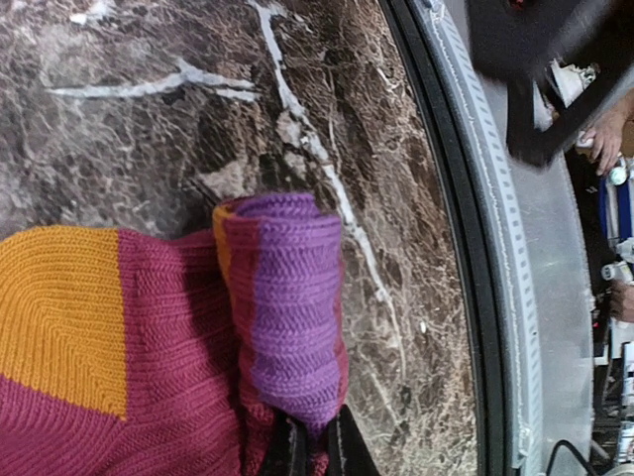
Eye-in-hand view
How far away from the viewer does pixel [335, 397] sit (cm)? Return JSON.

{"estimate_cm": 7.8}

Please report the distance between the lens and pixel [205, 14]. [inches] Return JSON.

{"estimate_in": 4.3}

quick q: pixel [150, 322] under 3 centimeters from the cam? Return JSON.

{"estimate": false}

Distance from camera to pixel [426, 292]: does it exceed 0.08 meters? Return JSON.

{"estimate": true}

